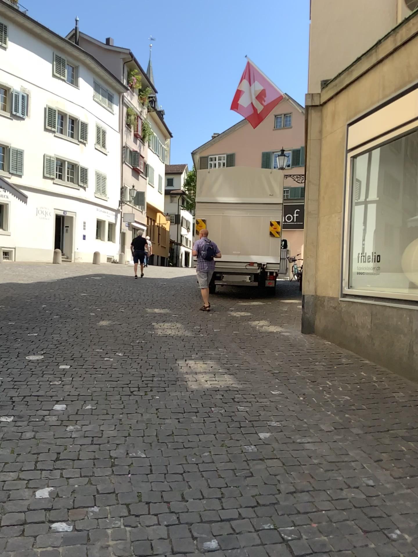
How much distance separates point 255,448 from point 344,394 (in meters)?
1.53

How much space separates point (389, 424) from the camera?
3713 millimetres

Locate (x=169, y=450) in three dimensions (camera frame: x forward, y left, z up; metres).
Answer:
(3.11, 0.27, -1.17)

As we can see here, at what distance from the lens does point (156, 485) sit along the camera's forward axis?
2.67m

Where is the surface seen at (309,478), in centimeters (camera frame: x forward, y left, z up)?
(285, -61, -124)

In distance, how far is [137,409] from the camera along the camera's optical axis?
3.82 m

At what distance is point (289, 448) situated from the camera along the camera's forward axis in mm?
3252

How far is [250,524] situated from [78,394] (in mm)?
2235

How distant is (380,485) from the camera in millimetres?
2811

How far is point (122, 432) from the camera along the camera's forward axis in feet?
11.0

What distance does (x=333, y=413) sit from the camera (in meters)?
3.92

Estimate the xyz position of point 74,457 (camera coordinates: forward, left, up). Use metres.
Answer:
(2.94, 0.86, -1.14)

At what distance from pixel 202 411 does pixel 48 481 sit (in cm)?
149

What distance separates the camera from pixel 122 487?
8.59 ft

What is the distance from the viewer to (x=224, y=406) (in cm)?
397
